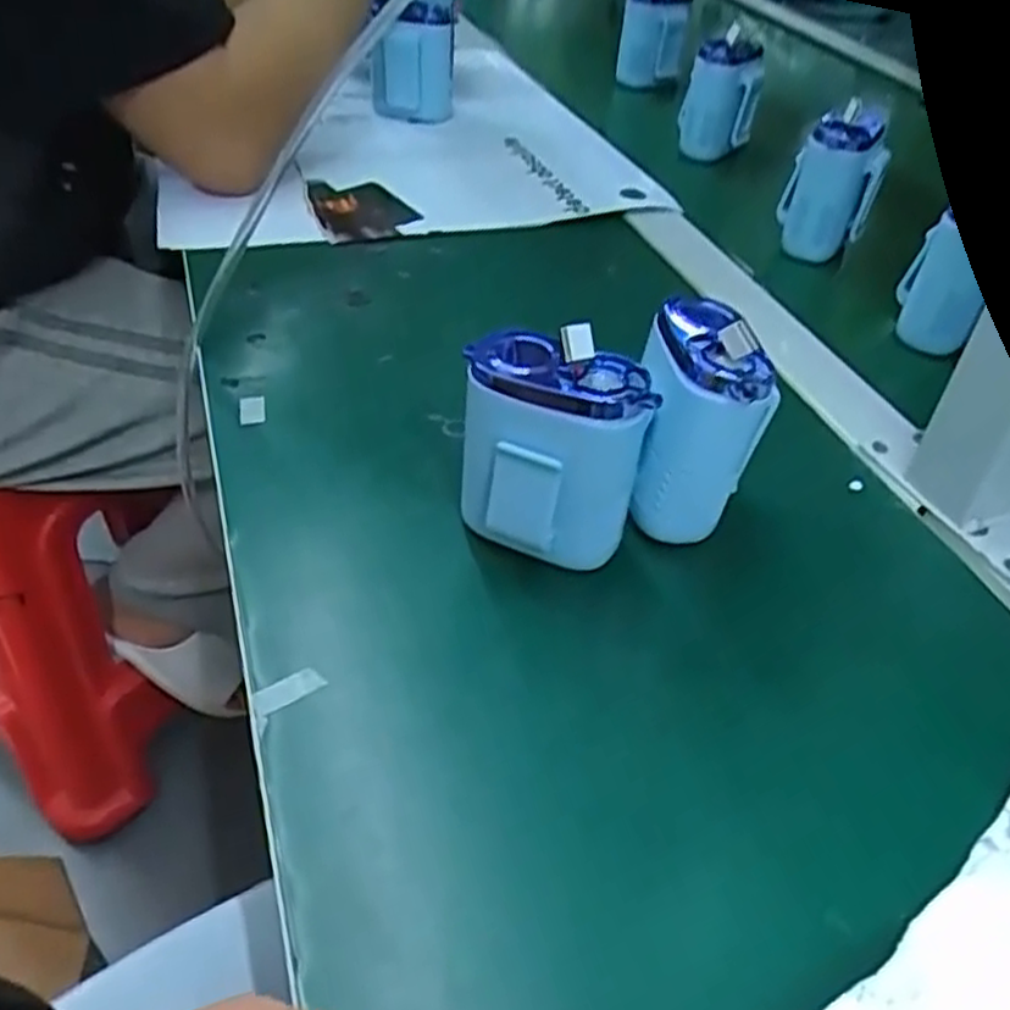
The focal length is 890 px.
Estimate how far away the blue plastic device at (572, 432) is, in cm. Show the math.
Edge pixels: (572, 325), (573, 571)
Real span ≈ 9.5 cm
Span in the image = √((573 − 572)² + (571 − 325)²) = 246 px
Depth = focal length × real span ÷ span in the image = 890 × 9.5 ÷ 246 = 34.4 cm
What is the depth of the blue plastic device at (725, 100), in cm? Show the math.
Edge pixels: (737, 20), (701, 162)
Real span ≈ 11.3 cm
Span in the image = √((737 − 701)² + (162 − 20)²) = 146 px
Depth = focal length × real span ÷ span in the image = 890 × 11.3 ÷ 146 = 68.9 cm
